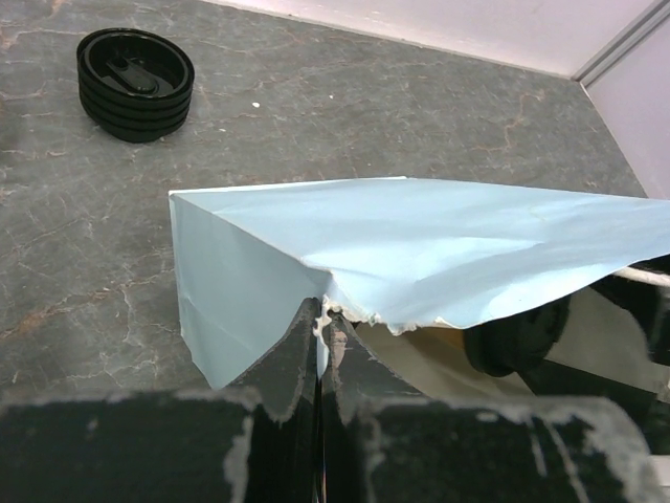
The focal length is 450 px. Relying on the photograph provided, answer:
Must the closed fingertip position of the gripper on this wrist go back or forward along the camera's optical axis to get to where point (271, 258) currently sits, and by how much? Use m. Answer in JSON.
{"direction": "forward", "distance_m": 0.024}

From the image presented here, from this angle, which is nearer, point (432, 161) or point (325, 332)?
point (325, 332)

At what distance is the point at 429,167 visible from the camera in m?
0.541

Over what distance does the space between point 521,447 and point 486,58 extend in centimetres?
80.9

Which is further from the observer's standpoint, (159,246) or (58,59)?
(58,59)

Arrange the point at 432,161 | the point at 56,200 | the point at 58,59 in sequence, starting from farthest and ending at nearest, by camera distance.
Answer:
the point at 432,161, the point at 58,59, the point at 56,200

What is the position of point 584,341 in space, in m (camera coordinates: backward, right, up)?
(-0.244, 0.134, -0.048)

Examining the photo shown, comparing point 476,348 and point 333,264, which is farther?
point 476,348

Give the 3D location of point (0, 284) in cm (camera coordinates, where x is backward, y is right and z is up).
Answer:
(-30.4, -23.0, -2.3)

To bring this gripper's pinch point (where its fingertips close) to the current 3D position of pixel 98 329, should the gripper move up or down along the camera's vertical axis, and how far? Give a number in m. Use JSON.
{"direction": "down", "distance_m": 0.036}

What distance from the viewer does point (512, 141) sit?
2.104 ft

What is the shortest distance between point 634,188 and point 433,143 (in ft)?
1.287

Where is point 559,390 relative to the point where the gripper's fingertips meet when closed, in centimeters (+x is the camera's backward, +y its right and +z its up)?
(-8.6, 12.1, -5.3)

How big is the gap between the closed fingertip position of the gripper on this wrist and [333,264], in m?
0.015

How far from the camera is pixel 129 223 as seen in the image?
36.1cm

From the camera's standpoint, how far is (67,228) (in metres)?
0.338

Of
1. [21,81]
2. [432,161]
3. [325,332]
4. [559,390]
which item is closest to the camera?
[325,332]

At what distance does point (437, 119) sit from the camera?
0.591m

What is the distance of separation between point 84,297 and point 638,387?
1.133ft

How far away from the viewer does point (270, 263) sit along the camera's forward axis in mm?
176

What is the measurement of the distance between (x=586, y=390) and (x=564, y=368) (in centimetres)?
1.8

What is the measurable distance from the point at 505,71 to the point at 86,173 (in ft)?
2.090

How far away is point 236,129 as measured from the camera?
0.449 metres

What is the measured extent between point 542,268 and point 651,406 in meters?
0.129

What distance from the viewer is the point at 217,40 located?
0.494 m

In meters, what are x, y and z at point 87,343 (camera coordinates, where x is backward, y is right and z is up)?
(-0.310, -0.172, -0.064)

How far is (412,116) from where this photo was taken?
0.573m
